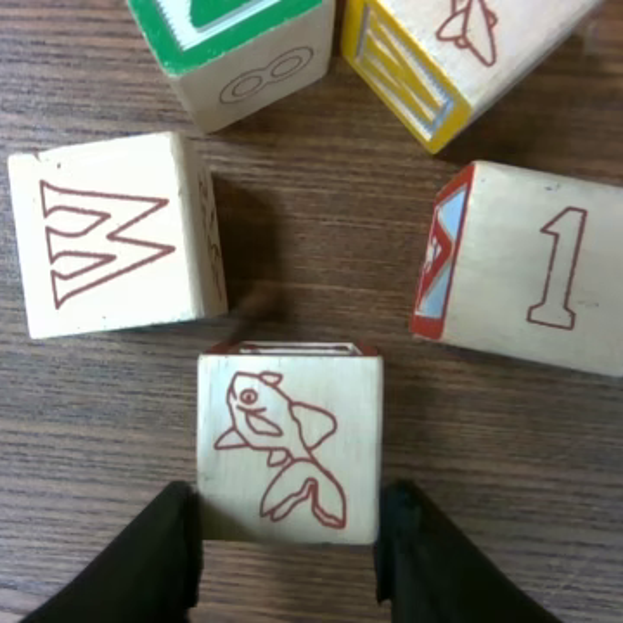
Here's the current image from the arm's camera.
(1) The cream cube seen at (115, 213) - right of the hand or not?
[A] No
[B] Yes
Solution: A
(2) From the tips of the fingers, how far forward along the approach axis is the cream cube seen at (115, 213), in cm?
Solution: 1.6 cm
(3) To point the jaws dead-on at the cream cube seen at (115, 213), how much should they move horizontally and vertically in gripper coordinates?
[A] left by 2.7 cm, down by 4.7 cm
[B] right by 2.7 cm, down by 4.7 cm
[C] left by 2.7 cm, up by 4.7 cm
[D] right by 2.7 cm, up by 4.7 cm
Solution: C
